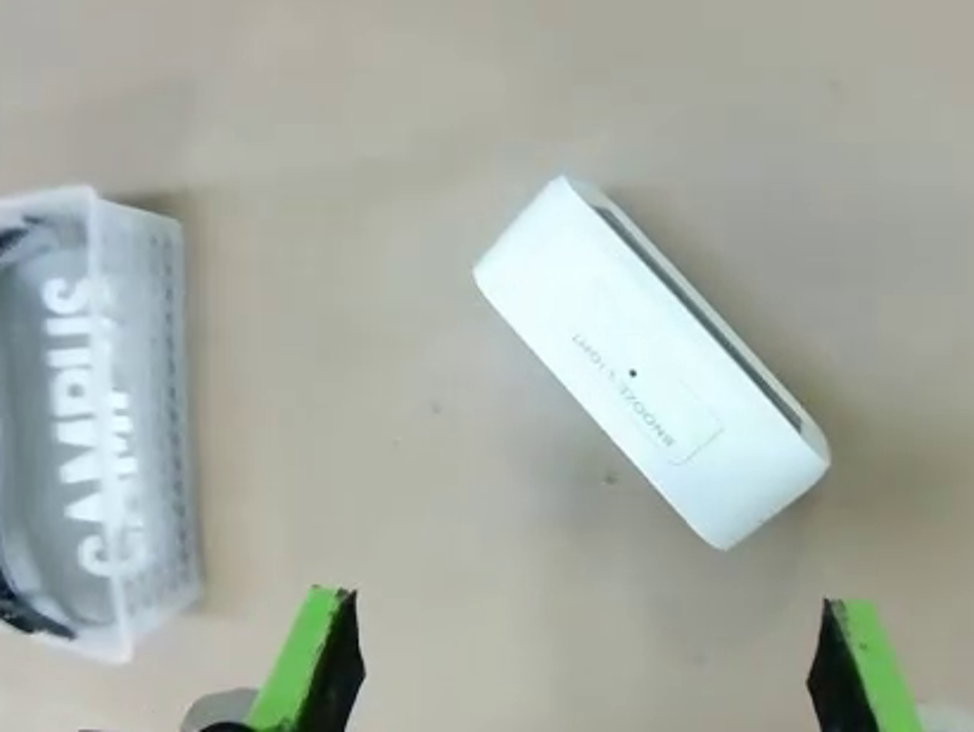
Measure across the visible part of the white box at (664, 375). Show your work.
Physical size ≈ 13.3 cm
Edges: (519, 213), (784, 509)
Size in the image = √((784 - 519)² + (509 - 213)²) = 397 px
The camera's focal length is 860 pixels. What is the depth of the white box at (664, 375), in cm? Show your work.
Distance = focal length · physical size / size in the image = 860 · 13.3 / 397 = 28.8 cm
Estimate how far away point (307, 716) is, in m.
0.111
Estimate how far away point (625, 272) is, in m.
0.277
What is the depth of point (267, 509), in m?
0.398
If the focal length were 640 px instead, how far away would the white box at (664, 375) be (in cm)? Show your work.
Distance = focal length · physical size / size in the image = 640 · 13.3 / 397 = 21.4 cm
